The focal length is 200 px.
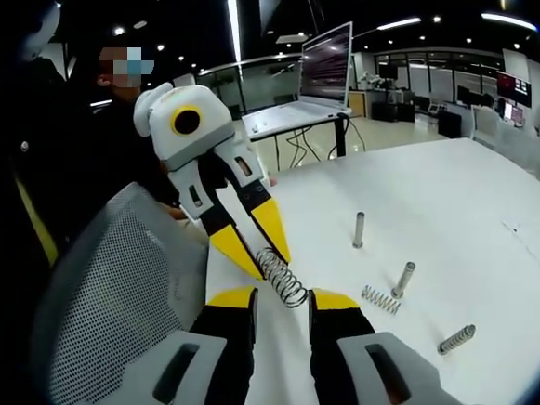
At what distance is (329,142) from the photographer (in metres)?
3.079

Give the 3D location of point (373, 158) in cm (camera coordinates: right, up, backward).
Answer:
(30.3, 13.2, -51.5)

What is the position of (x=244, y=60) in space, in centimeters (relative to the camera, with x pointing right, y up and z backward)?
(-82.6, 435.4, -487.9)

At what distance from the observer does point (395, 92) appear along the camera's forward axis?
360.1 cm

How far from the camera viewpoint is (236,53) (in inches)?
181.74

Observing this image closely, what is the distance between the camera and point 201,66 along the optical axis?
4760mm

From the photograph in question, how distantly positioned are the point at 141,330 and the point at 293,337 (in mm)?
171

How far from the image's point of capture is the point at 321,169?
1.661ft

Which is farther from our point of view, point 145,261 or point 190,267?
point 190,267

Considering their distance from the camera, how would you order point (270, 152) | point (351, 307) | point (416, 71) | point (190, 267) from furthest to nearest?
point (416, 71), point (270, 152), point (190, 267), point (351, 307)

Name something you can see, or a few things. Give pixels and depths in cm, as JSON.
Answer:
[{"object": "loose spring", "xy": [380, 299], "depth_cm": 18.6}]

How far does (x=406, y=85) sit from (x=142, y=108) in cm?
665.5

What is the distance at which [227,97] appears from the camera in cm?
540.7

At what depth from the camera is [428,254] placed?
21.4 centimetres

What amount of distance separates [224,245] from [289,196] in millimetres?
299

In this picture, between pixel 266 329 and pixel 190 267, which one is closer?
pixel 266 329

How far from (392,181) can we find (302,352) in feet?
1.319

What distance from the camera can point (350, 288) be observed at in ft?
0.702
